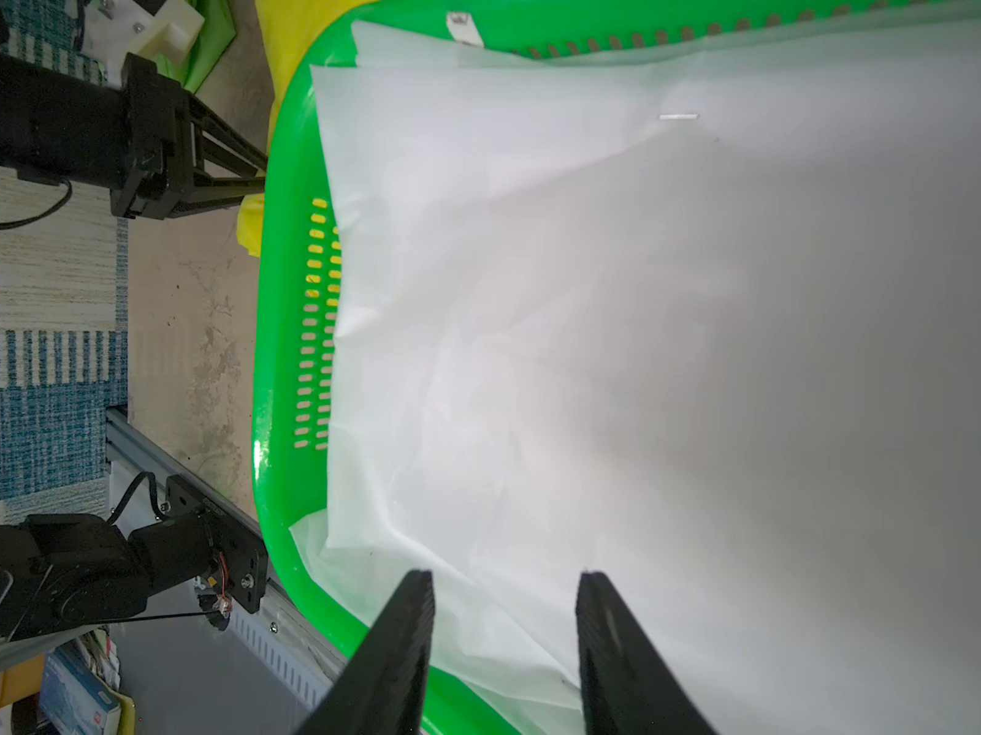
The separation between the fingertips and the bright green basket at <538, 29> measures 15.7cm.
